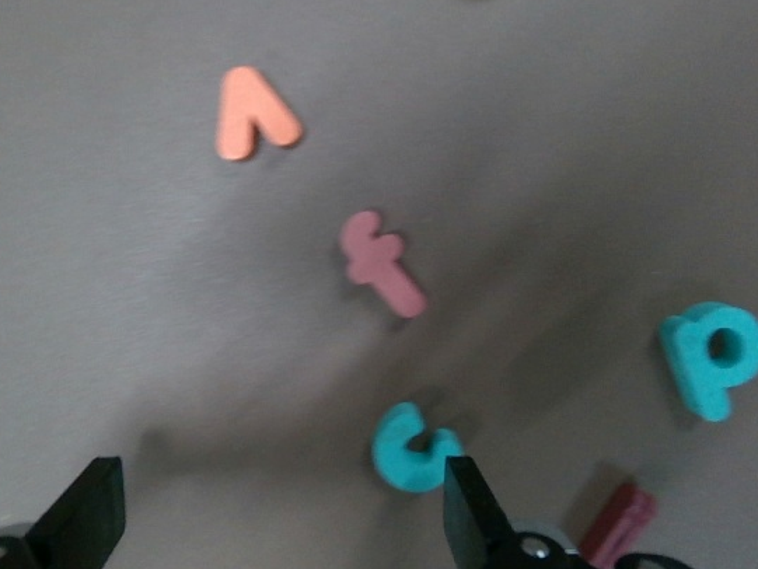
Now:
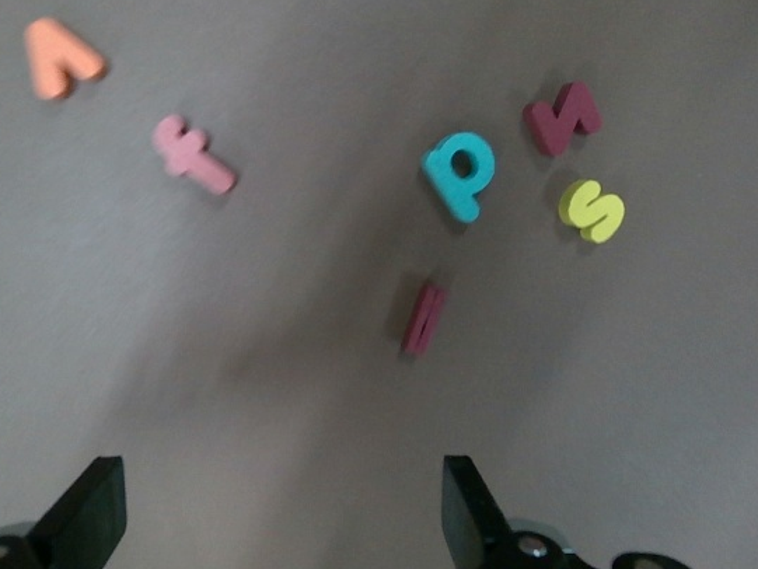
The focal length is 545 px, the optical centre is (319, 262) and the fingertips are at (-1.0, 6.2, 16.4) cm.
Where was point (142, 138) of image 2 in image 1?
[323, 226]
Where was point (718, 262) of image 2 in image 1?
out of view
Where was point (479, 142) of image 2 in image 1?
[753, 324]
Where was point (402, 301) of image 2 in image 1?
[591, 497]
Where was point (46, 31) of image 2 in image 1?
[245, 82]
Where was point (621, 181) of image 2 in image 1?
out of view
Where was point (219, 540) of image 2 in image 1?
out of view
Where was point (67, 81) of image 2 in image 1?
[254, 143]
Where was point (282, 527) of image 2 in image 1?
out of view
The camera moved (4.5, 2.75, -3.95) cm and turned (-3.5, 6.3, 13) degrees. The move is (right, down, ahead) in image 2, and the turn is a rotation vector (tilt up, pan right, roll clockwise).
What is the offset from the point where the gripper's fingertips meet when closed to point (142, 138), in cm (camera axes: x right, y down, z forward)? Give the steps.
Same point in image 1: (323, 226)
Lens distortion: small
With the camera's turn undone = (323, 226) rotated by (3.5, -6.3, -13) degrees = (251, 199)
Disparity in x = 251 - 142 = 109 px
Pixels from centre = 251 - 319 = -68 px
Depth = (focal length * move right - pixels from centre * move ahead) / disparity = (545 * 4.5 - (-68) * (-3.95)) / 109 = (2452.5 - 268.6) / 109 = 2183.9 / 109 = 20.0 cm
Right of the camera = (x - centre x) * depth / focal length = (142 - 319) * 20.0 / 545 = -6.5 cm
Down from the camera = (y - centre y) * depth / focal length = (138 - 262) * 20.0 / 545 = -4.6 cm
From the fingertips = (right, down, depth) - fingertips = (-6.5, -4.6, 20.0) - (-1.0, 6.2, 16.4) = (-5.5, -10.8, 3.6) cm
If I closed now, would that point be between the fingertips? no
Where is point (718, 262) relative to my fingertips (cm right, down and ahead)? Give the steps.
Same point in image 1: out of view, so can't triangulate
Depth: about 23.1 cm
Right of the camera: about 17.1 cm
Down from the camera: about 0.0 cm
From the fingertips = (right, down, depth) - fingertips = (17.1, 0.0, 23.1) - (-1.0, 6.2, 16.4) = (18.1, -6.2, 6.7) cm
If I closed now, would that point be between the fingertips? no
